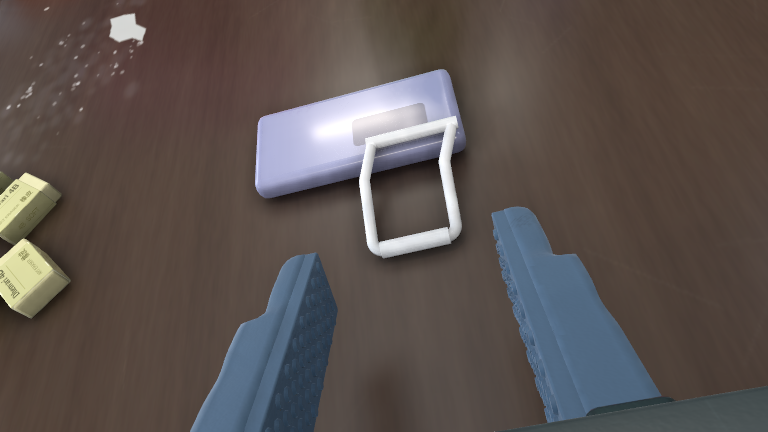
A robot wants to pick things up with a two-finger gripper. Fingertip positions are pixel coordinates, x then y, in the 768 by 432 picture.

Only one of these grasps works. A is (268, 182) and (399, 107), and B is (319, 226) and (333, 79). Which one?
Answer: B

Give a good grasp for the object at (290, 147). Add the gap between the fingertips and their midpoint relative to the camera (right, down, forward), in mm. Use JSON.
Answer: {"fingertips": [[323, 206], [344, 90]], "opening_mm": 65, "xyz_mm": [-21, -30, 234]}

